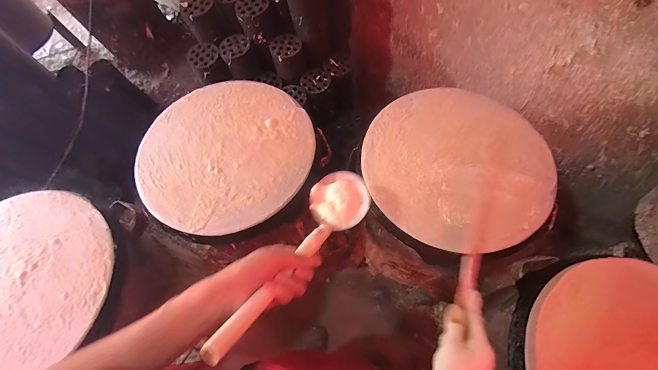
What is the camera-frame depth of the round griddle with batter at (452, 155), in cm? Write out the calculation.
Edges: (361, 172), (557, 172)
Real size parallel to the image plane ≈ 39.6 cm
Size in the image = 557 − 361 = 196 px
Focal length ≈ 300 px
Distance = focal length × real size ÷ size in the image = 300 × 39.6 ÷ 196 = 60.6 cm
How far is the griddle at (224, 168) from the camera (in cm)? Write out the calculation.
Edges: (135, 158), (315, 158)
Real size parallel to the image plane ≈ 38.2 cm
Size in the image = 315 − 135 = 180 px
Distance = focal length × real size ÷ size in the image = 300 × 38.2 ÷ 180 = 63.7 cm
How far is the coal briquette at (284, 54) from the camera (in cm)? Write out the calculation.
Edges: (286, 33), (286, 82)
Real size parallel to the image plane ≈ 15.0 cm
Size in the image = 82 − 33 = 49 px
Distance = focal length × real size ÷ size in the image = 300 × 15.0 ÷ 49 = 91.8 cm
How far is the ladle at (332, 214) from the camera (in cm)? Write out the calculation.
Edges: (199, 352), (365, 185)
Real size parallel to the image plane ≈ 31.3 cm
Size in the image = √((365 − 199)² + (352 − 185)²) = 235 px
Distance = focal length × real size ÷ size in the image = 300 × 31.3 ÷ 235 = 40.0 cm
